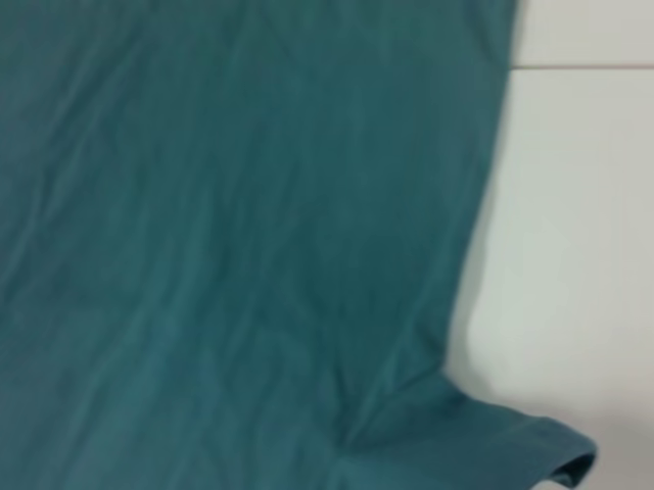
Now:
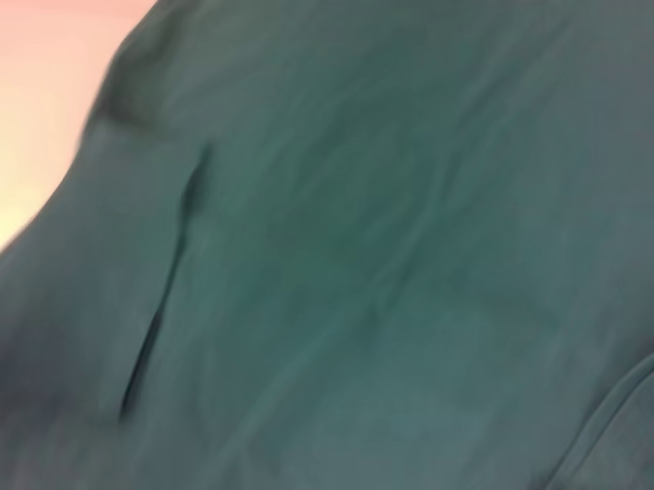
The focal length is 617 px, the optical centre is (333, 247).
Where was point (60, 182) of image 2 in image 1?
out of view
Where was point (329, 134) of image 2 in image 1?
out of view
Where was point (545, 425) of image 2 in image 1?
[138, 387]
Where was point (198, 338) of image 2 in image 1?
out of view
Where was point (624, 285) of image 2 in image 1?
[192, 252]
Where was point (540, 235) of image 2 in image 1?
[127, 226]
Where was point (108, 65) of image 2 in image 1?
out of view
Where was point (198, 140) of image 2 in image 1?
out of view
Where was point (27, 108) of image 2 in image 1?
out of view
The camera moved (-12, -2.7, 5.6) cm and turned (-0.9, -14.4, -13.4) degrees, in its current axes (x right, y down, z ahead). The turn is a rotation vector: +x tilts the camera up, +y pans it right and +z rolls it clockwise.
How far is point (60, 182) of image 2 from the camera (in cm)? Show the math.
In image 1: out of view, so can't triangulate
Estimated depth ≈ 43.1 cm
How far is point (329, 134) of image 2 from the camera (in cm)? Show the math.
In image 1: out of view, so can't triangulate
Estimated depth ≈ 37.2 cm
